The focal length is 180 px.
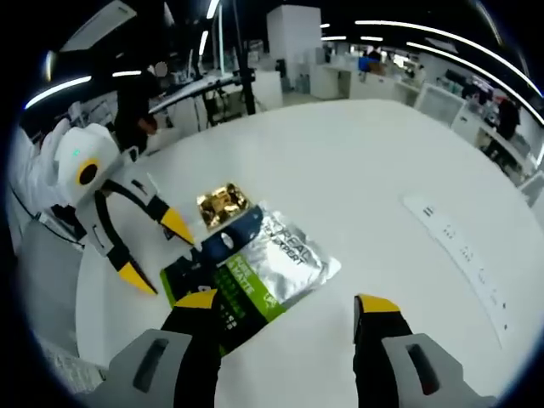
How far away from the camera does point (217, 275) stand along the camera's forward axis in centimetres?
15.8

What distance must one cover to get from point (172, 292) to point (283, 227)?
14.1 cm

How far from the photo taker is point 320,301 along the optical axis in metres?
0.14

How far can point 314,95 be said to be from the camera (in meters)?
2.98

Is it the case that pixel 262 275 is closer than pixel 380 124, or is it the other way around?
pixel 262 275

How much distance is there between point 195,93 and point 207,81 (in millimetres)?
65

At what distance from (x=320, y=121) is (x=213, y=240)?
0.36m

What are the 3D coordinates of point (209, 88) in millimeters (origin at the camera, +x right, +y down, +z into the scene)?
(-214, -360, 401)

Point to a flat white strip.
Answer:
(463,255)

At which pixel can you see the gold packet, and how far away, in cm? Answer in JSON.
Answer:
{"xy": [221, 204], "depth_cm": 22.4}

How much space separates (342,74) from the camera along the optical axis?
237.3 centimetres

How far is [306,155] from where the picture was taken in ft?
0.93

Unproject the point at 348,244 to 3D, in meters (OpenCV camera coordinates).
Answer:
(0.066, 0.032, 0.171)

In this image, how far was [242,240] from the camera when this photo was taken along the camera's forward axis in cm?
18.4

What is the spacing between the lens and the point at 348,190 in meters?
0.22

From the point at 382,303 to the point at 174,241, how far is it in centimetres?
22.1

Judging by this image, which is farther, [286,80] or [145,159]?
[286,80]

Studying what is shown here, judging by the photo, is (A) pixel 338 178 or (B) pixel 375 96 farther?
(B) pixel 375 96

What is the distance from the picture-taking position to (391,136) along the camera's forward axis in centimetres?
32.9

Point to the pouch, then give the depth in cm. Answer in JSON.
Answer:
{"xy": [255, 269], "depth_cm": 16.2}
